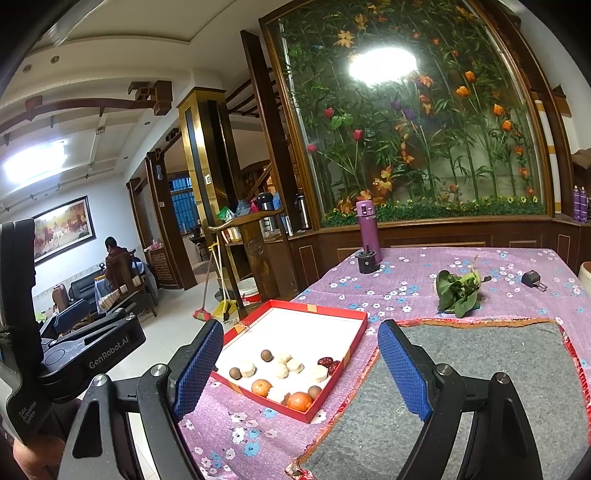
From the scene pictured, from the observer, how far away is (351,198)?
160.3cm

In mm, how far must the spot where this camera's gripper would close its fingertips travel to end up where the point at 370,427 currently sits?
218

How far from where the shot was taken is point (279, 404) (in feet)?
0.906

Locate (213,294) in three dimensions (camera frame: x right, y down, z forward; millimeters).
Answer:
(-1182, 449, 3053)

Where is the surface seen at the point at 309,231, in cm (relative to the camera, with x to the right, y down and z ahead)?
(9.8, -25.0, 182.9)

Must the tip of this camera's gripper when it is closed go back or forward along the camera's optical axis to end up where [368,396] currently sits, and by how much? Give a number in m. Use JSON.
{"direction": "forward", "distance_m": 0.146}

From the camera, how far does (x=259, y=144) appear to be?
16.843ft

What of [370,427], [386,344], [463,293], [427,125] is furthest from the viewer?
[427,125]

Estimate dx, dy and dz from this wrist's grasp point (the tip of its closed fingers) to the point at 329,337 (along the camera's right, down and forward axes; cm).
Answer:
(6.4, 11.5, 31.0)

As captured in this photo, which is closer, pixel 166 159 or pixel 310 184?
pixel 310 184

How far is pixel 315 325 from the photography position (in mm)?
491

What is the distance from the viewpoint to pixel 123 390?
63mm

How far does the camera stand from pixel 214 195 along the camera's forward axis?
218.9cm

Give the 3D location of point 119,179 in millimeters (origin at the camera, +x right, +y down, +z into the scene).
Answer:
(-4124, -1930, 3819)

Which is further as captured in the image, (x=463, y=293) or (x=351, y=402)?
(x=463, y=293)

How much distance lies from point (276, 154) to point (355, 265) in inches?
53.99

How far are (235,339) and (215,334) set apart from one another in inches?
16.33

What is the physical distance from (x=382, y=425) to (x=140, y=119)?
160.95 inches

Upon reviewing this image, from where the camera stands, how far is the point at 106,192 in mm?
3600

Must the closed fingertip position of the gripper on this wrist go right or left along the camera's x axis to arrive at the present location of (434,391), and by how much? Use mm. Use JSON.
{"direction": "right", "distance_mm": 52}

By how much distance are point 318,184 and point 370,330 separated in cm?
148.7

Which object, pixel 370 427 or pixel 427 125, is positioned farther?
pixel 427 125

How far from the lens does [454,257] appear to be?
648mm

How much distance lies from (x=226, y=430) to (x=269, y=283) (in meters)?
1.091

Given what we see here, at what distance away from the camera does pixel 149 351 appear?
190.0 centimetres

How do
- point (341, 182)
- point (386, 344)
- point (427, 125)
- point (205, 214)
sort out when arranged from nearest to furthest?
point (386, 344) < point (427, 125) < point (341, 182) < point (205, 214)

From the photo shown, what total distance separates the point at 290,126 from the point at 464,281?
65.95 inches
